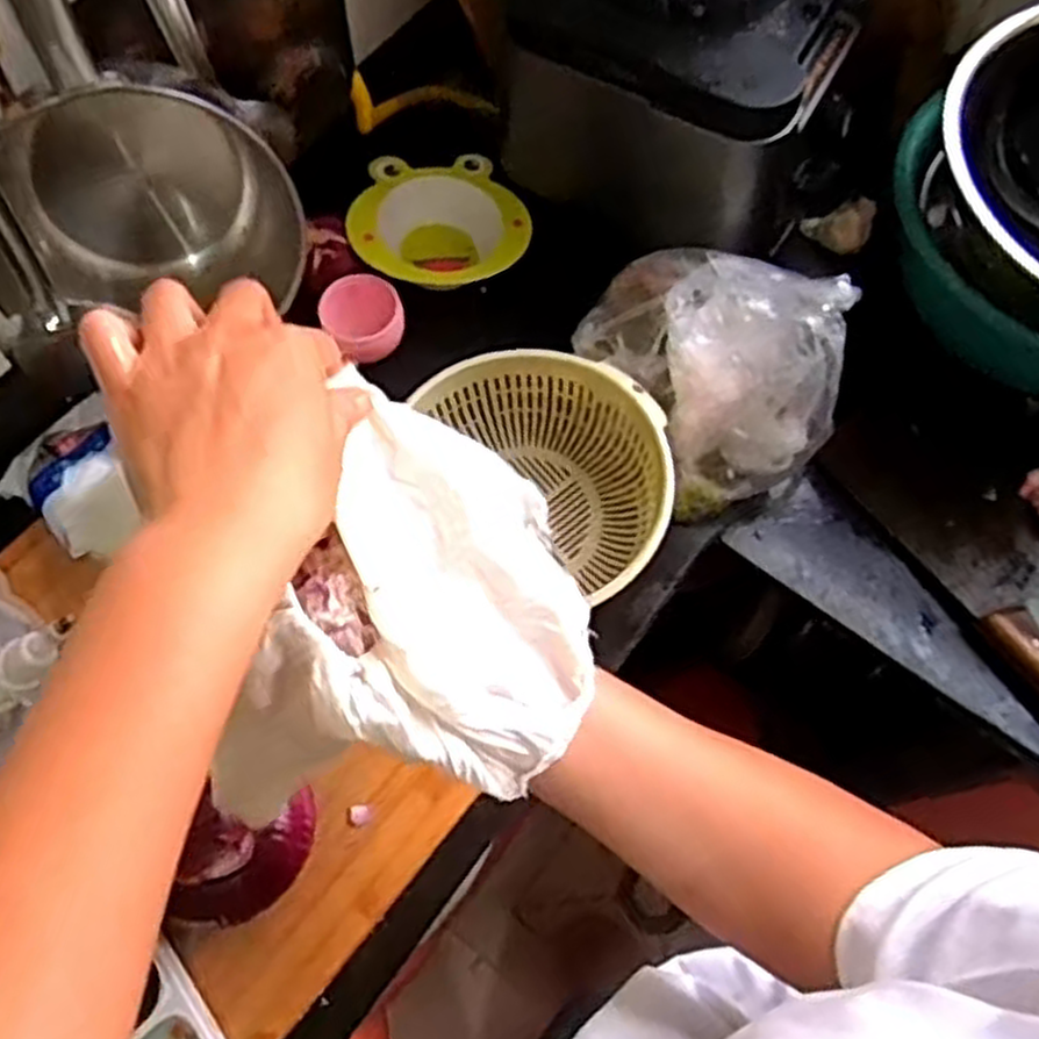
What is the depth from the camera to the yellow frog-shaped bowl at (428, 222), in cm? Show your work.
Edges: (345, 222), (532, 222)
Real size across the view ≈ 16.2 cm
Size in pixels = 532 - 345 = 187 px
Focal length ≈ 920 px
Distance from the camera = focal length · real size / size in pixels = 920 · 16.2 / 187 = 79.7 cm
